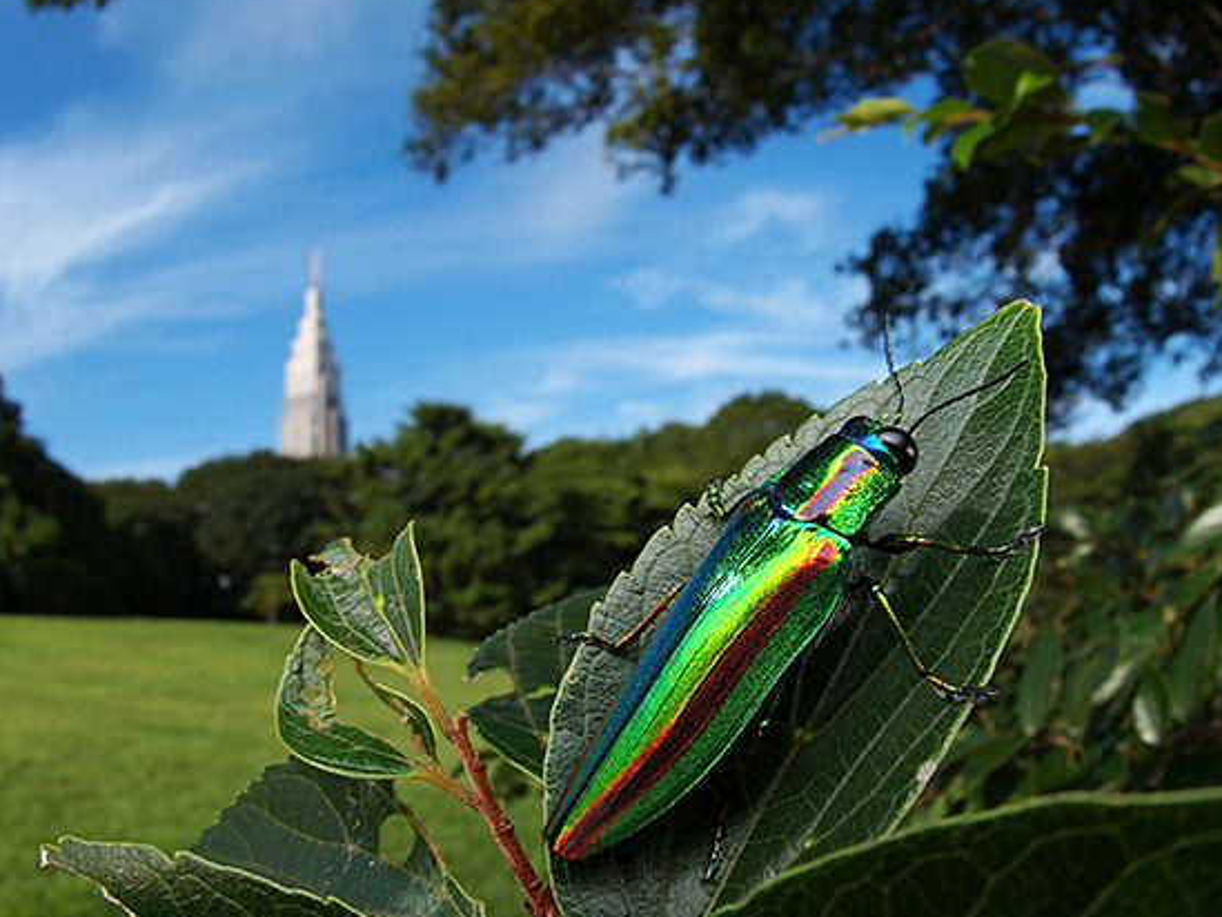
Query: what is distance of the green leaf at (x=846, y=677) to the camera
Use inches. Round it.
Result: Looks like 3 in.
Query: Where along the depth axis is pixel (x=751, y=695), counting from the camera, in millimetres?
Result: About 82 mm from the camera.
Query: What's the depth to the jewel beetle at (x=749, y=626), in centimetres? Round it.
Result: 9 cm.
